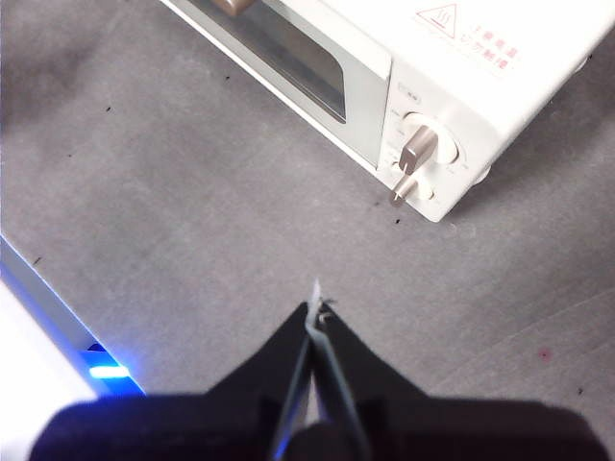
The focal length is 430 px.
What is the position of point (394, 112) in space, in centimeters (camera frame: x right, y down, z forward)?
(4.5, -6.6, 24.7)

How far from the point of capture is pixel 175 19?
449 mm

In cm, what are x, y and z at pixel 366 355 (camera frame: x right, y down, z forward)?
(1.1, 2.8, 9.5)

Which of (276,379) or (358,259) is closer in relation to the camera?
(276,379)

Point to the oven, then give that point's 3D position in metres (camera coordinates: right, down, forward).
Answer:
(414,106), at (0.051, -0.064, 0.225)

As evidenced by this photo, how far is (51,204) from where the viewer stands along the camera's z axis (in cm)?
41.6

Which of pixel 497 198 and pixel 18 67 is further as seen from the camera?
pixel 18 67

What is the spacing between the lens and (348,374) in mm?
87

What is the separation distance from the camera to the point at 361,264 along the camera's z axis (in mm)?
384

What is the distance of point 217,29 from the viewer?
1.257 ft

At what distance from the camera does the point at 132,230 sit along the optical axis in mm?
405

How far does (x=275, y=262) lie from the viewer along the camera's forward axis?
15.33 inches

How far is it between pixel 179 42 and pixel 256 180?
169mm

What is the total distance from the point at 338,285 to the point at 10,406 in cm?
30.9

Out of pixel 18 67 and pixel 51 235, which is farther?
pixel 18 67

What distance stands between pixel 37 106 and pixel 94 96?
0.196 feet

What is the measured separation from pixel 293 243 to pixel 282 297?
49 mm

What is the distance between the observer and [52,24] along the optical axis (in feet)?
1.50
